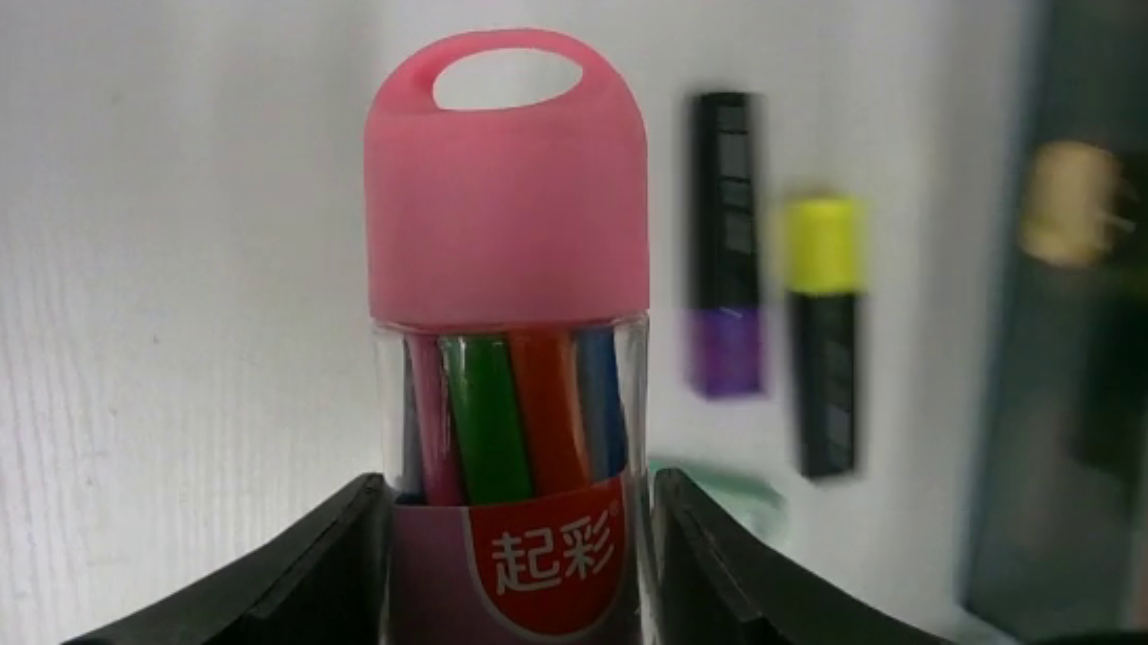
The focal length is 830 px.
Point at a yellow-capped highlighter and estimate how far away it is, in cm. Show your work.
Location: (823, 337)
Edges: (820, 193), (831, 477)
Apparent size = √((831 − 820)² + (477 − 193)²) = 284 px
Physical size ≈ 10.4 cm
Depth = focal length × physical size ÷ apparent size = 830 × 10.4 ÷ 284 = 30.4 cm
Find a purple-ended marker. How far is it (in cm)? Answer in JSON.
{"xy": [728, 251], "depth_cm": 28.2}
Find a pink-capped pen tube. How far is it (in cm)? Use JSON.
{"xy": [503, 230], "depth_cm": 11.7}
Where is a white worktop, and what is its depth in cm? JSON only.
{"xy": [131, 188], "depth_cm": 24.6}
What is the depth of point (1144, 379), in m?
0.264
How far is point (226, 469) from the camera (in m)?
0.266
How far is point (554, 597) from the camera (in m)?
0.119
